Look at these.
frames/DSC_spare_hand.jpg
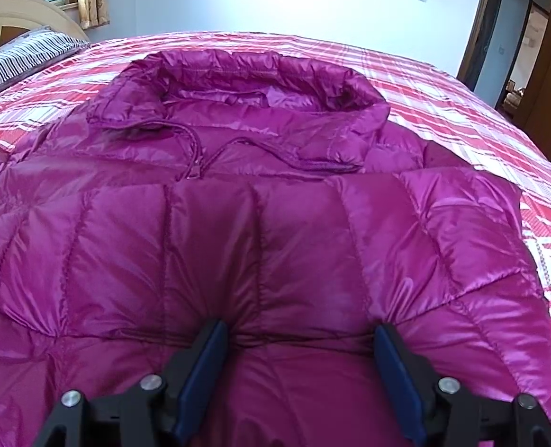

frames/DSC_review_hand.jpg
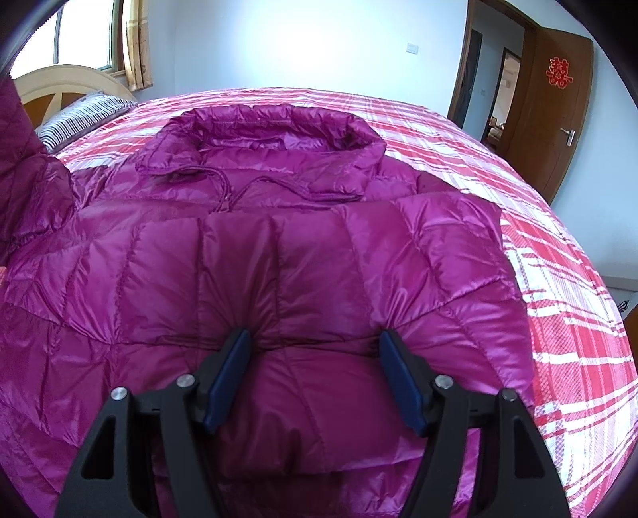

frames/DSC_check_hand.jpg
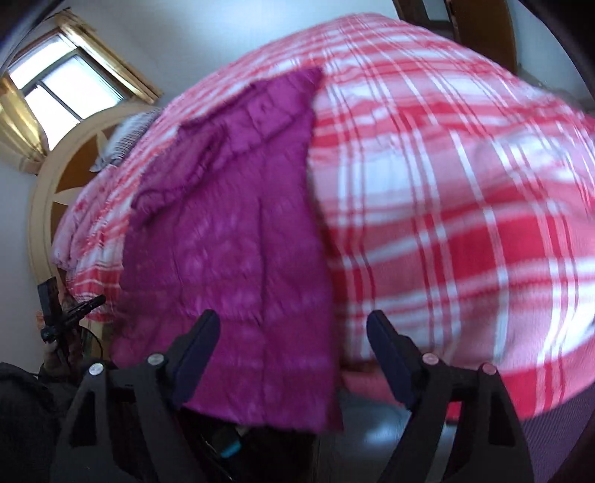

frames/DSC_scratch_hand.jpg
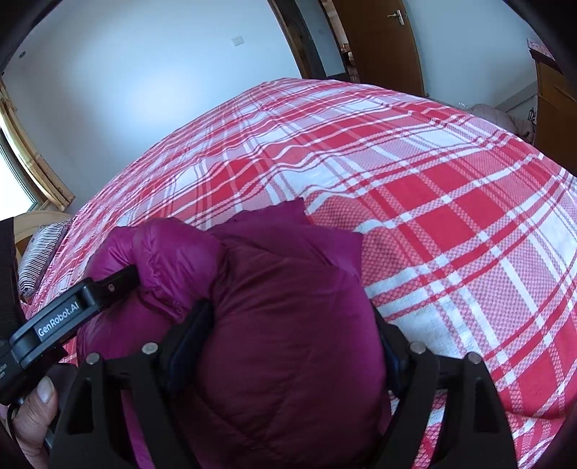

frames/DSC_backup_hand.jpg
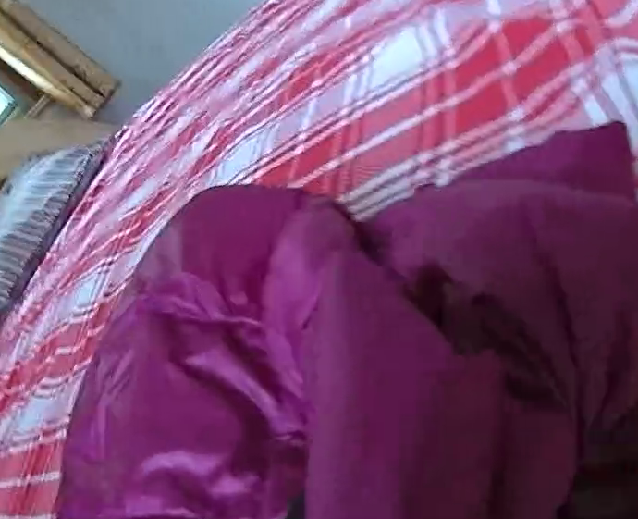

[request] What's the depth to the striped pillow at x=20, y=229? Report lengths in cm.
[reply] 136.3 cm
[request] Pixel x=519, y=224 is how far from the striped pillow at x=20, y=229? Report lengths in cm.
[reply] 150.7 cm
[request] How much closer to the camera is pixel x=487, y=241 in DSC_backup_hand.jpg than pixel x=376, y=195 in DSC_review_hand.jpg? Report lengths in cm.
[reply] 6.6 cm
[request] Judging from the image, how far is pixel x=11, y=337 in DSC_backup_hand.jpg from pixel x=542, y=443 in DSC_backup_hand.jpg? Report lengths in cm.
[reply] 114.0 cm
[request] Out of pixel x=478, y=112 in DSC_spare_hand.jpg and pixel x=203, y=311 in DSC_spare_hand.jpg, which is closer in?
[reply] pixel x=203, y=311 in DSC_spare_hand.jpg
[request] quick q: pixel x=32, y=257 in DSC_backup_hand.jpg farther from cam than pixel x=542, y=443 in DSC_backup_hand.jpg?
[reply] yes
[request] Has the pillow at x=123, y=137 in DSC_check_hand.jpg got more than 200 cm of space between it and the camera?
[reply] no
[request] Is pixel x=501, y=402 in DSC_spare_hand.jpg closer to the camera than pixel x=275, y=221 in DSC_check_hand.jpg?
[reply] yes
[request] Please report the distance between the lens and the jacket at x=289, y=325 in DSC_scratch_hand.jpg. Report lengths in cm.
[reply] 8.5 cm
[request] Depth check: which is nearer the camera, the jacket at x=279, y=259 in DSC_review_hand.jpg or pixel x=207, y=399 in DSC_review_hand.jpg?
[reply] pixel x=207, y=399 in DSC_review_hand.jpg
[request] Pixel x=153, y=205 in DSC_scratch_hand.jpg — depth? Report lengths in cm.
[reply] 34.3 cm
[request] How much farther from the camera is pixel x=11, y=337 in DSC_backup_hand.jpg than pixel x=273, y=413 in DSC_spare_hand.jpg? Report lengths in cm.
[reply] 92.9 cm
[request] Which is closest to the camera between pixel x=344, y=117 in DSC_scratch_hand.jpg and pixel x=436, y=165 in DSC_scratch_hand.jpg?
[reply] pixel x=436, y=165 in DSC_scratch_hand.jpg
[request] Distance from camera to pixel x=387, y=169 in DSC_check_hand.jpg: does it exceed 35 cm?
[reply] no
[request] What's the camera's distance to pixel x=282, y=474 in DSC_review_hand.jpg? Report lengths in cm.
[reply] 7.3 cm
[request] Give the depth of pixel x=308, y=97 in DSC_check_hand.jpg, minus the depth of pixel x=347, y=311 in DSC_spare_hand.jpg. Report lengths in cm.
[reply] 11.7 cm
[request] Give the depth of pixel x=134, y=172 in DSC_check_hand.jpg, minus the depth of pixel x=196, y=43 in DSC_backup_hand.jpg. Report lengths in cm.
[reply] -183.0 cm
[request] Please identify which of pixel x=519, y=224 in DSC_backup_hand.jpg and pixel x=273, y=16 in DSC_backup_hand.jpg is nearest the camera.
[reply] pixel x=519, y=224 in DSC_backup_hand.jpg
